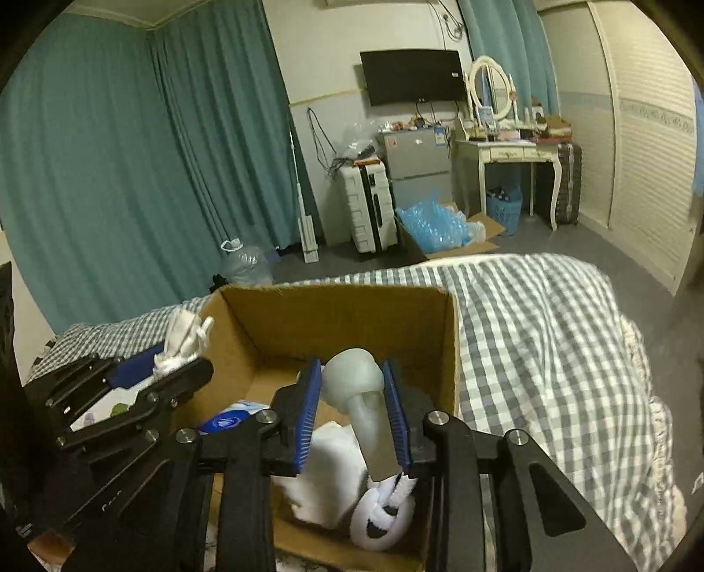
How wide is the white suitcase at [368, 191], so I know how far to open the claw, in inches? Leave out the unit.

10.6

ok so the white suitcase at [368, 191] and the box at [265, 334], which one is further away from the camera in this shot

white suitcase

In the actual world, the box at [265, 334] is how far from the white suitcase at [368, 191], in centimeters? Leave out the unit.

143.7

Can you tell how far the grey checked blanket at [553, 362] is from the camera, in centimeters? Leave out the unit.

20.2

